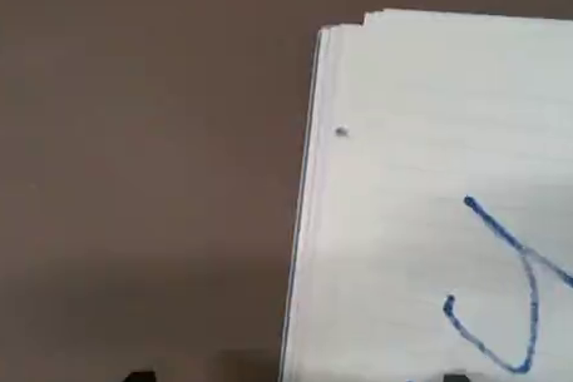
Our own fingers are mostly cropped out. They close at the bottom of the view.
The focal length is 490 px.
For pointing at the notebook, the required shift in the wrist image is up.
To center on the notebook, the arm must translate right.
